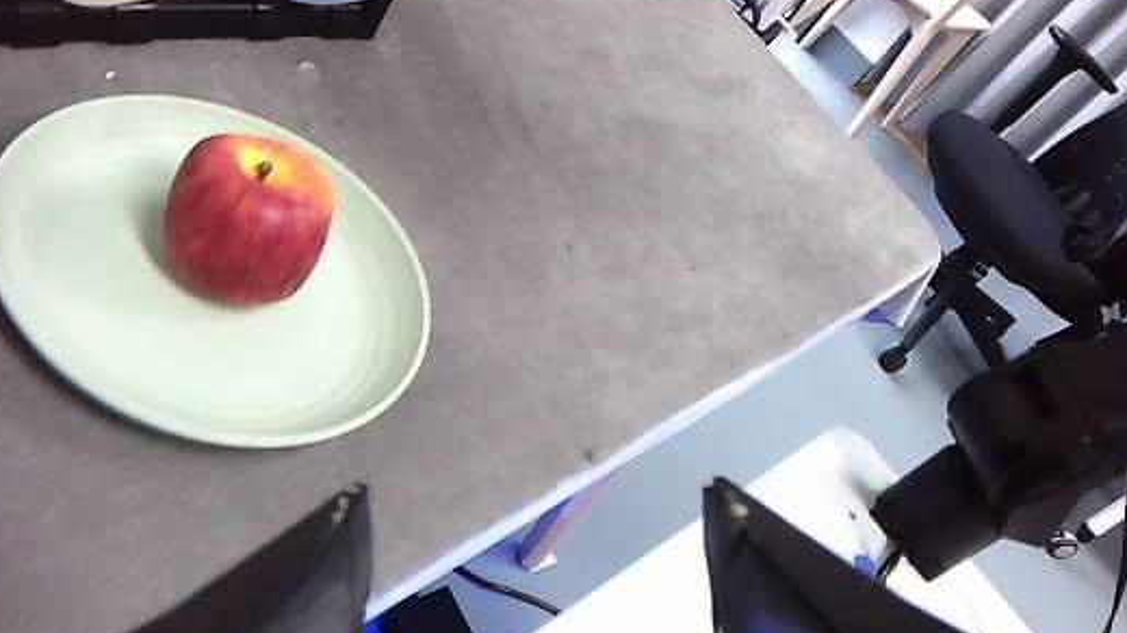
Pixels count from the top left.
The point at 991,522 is 3 inches above the tabletop.
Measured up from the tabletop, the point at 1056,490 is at 5 inches.
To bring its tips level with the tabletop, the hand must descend 10 inches.
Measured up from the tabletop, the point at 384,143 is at 0 inches.
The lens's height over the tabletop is 14 inches.
